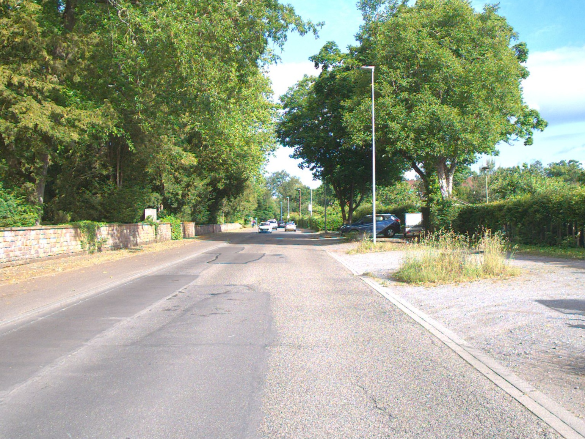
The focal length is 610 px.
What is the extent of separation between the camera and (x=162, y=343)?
755 centimetres

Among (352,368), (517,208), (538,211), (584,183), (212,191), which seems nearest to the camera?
(352,368)

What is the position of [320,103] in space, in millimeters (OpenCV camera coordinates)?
(2194, -8625, 47527)

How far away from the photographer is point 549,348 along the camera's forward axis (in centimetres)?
703

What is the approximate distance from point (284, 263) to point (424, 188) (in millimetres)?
27095

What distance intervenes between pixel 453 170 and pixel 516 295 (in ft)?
108

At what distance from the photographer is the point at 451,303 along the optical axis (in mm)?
10740

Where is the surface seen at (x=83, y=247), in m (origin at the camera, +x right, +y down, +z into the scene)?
(-9.09, 1.14, 26.82)

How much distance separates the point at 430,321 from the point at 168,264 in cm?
1313

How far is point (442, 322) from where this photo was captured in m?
9.12

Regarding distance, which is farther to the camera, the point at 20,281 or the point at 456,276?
the point at 20,281

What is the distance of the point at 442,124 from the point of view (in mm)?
30595

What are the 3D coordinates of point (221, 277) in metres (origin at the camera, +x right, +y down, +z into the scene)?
(-1.87, 1.48, 16.30)

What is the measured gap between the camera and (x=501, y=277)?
13851 millimetres

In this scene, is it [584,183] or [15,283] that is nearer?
[15,283]

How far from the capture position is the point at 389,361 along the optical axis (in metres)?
6.59

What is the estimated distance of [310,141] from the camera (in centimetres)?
4658

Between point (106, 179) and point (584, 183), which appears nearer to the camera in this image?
point (584, 183)

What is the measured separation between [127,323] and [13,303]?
3194 mm

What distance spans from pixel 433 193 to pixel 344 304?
32929mm

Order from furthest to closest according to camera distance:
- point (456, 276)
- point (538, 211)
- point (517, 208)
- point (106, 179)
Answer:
1. point (106, 179)
2. point (517, 208)
3. point (538, 211)
4. point (456, 276)

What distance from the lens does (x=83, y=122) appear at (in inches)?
756

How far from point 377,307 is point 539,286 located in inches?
144
